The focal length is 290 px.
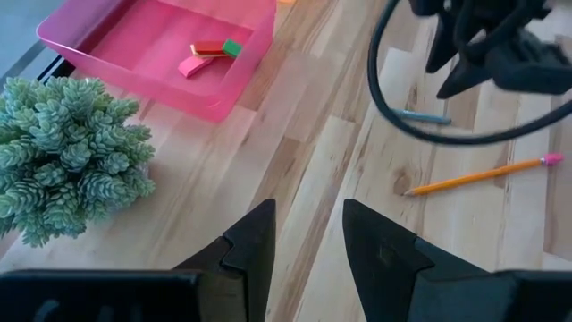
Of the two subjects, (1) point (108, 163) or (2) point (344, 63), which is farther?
(2) point (344, 63)

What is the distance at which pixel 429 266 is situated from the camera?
6.0 cm

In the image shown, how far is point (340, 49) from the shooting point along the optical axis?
0.42 metres

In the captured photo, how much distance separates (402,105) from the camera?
1.240ft

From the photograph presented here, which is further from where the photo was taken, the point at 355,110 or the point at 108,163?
the point at 355,110

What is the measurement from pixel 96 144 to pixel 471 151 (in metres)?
0.40

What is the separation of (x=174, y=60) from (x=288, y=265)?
32.2 centimetres

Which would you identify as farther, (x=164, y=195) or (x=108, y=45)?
(x=108, y=45)

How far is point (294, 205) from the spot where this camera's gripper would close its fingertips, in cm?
22.0

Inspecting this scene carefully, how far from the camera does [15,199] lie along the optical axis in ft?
0.67

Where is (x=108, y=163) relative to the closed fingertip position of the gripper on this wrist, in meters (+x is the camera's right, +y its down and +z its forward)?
(-0.159, -0.019, 0.130)

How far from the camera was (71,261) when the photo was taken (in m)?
0.31

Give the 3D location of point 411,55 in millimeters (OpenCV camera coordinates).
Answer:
(177, -154, 412)

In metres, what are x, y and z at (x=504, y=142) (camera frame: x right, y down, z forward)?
(0.267, -0.026, 0.354)

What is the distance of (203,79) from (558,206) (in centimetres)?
45.7

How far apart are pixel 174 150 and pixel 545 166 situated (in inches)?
17.55

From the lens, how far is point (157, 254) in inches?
12.19

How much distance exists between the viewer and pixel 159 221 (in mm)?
324

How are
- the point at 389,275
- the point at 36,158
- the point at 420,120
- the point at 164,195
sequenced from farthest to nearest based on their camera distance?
the point at 420,120 > the point at 164,195 > the point at 36,158 > the point at 389,275

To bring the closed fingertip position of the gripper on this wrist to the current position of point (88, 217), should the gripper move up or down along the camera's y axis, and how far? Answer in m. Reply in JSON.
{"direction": "down", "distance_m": 0.027}

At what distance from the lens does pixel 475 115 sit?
0.37 m

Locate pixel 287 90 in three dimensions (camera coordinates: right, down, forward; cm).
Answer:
(-0.1, -9.8, 39.1)

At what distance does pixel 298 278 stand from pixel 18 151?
259 millimetres

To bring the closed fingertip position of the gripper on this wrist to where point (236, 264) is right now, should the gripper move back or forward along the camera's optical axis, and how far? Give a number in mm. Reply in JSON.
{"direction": "back", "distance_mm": 49}

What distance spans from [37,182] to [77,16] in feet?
0.97

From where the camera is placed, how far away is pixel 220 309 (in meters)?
0.04

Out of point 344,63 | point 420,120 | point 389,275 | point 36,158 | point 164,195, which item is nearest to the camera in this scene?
point 389,275
